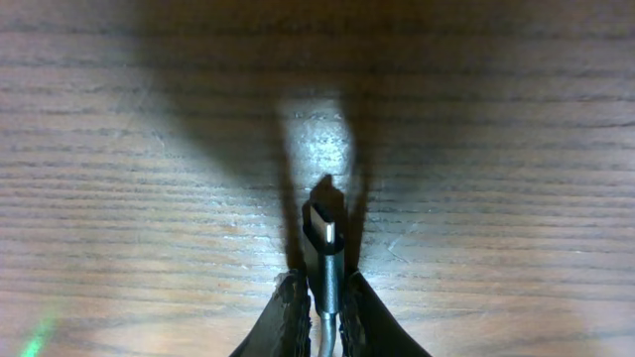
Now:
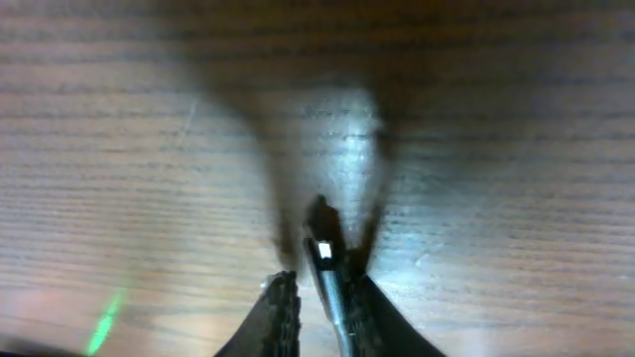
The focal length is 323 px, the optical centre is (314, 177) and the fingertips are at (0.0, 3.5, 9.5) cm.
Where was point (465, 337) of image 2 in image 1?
[432, 330]
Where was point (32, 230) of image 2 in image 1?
out of view
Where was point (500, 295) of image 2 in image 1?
[468, 279]
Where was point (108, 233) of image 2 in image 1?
[43, 223]
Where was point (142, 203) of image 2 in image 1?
[88, 182]
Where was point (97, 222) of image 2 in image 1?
[29, 209]
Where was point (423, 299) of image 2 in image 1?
[393, 289]
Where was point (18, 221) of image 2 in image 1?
out of view
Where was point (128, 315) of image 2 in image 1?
[61, 333]
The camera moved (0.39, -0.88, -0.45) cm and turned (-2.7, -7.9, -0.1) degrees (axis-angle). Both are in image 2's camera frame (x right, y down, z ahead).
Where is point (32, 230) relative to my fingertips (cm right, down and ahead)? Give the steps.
Match in image 1: out of view, so can't triangulate
Depth ≈ 9.8 cm
Right of the camera ≈ -8.7 cm
Down from the camera ≈ 1.6 cm
From the fingertips = (right, down, depth) − fingertips = (-8.7, 1.6, 9.8) − (0.0, 3.5, 9.5) = (-8.7, -1.9, 0.3) cm
Between the fingers? no
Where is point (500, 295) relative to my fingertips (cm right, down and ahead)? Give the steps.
Match in image 1: (468, 279)
Lens distortion: small
Without the rotation = (468, 279) rotated by (2.7, 7.9, 0.1) degrees = (524, 270)
Parallax in y = 270 − 295 = -25 px
Pixels from centre = 270 − 177 = 93 px
Depth = (focal length × move down − pixels from centre × move ahead) ÷ parallax = (323 × (-0.88) − 93 × (-0.45)) ÷ (-25) = (-284.24 − (-41.85)) ÷ (-25) = -242.39 ÷ (-25) = 9.7 cm
Right of the camera = (x − centre x) × depth ÷ focal length = (500 − 314) × 9.7 ÷ 323 = 5.6 cm
Down from the camera = (y − centre y) × depth ÷ focal length = (295 − 177) × 9.7 ÷ 323 = 3.5 cm
From the fingertips = (right, down, depth) − fingertips = (5.6, 3.5, 9.7) − (0.0, 3.5, 9.5) = (5.6, 0.0, 0.2) cm
Between the fingers? no
